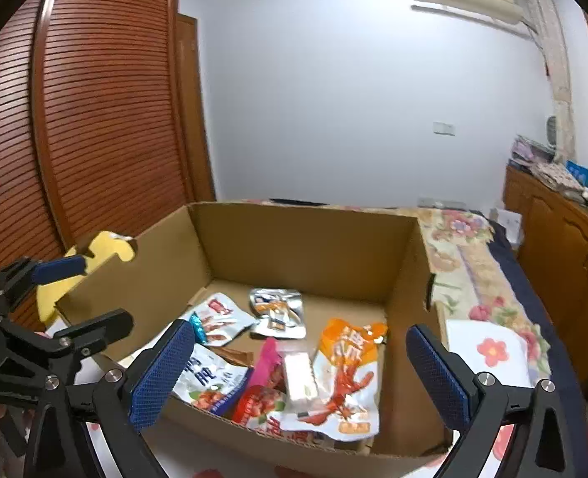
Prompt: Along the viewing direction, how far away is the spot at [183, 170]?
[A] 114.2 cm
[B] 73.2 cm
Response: A

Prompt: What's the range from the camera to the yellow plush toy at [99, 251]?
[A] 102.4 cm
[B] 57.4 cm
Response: B

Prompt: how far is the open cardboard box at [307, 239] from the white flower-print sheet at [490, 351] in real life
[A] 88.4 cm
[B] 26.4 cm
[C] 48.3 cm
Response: B

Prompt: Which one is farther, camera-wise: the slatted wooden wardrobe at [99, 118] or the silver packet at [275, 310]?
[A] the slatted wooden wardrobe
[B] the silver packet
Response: A

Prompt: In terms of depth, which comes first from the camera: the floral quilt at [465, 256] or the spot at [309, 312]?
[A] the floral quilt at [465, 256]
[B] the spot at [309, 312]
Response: B

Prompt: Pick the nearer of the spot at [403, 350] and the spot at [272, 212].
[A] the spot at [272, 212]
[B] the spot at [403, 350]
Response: B

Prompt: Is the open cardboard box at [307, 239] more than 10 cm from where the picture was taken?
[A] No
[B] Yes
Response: B

